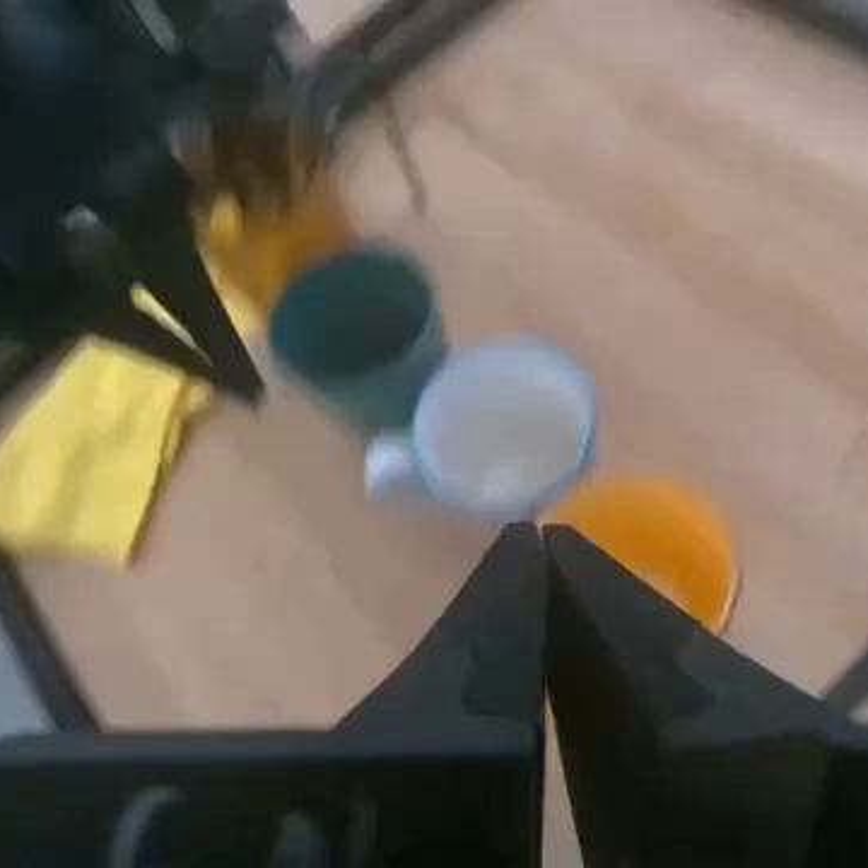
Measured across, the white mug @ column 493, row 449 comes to 85 mm.
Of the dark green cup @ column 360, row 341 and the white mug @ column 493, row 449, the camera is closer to the white mug.
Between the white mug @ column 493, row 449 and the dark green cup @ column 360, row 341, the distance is 116 mm.
